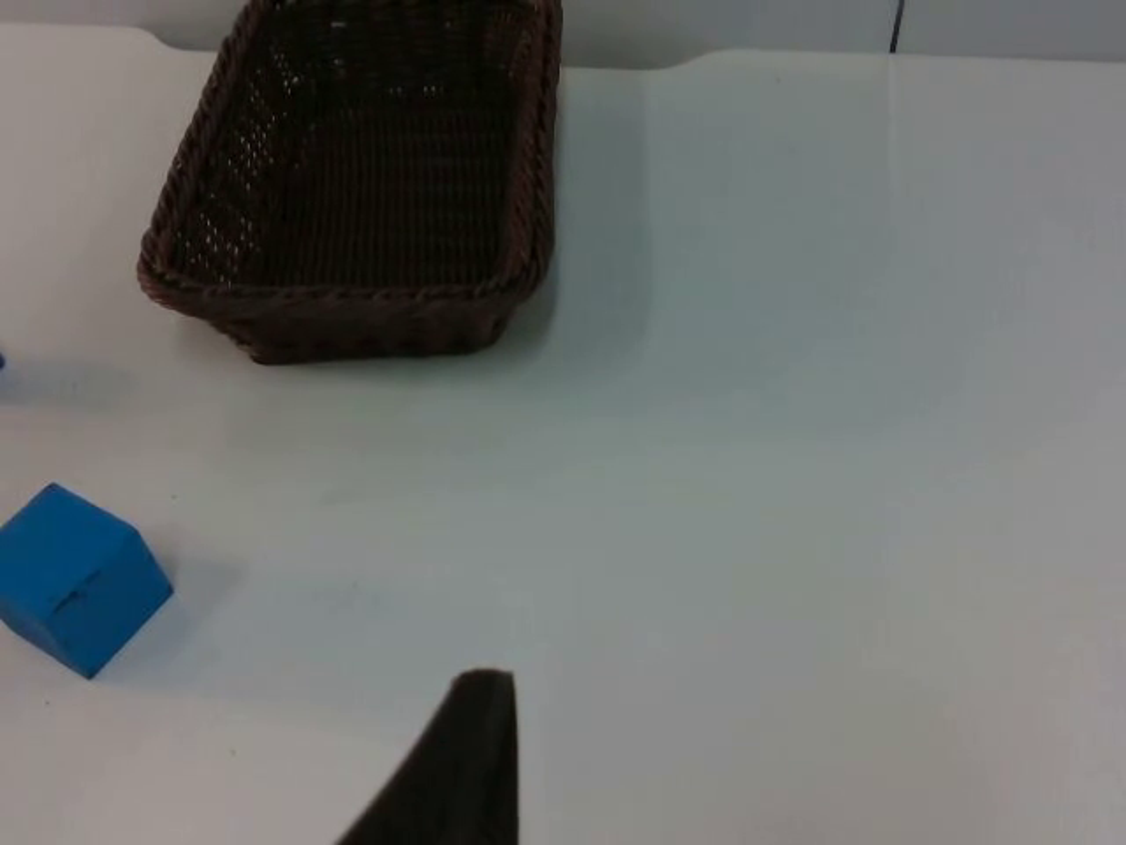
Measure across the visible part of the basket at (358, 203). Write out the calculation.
Actual span: about 19.3 cm
Opposite edges: (168, 181), (553, 181)
Span in the image = 553 - 168 = 385 px
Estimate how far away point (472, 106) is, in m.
0.70
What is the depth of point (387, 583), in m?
0.47
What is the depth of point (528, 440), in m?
0.52
